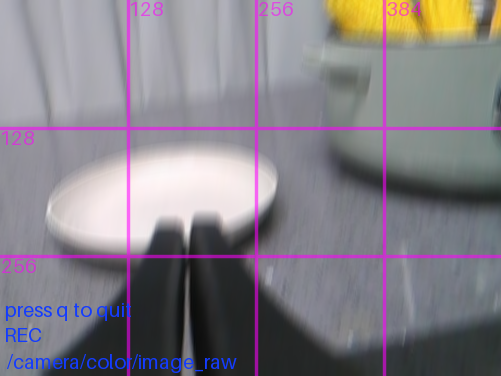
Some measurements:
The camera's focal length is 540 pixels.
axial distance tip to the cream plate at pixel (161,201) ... 334 millimeters
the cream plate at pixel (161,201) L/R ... left
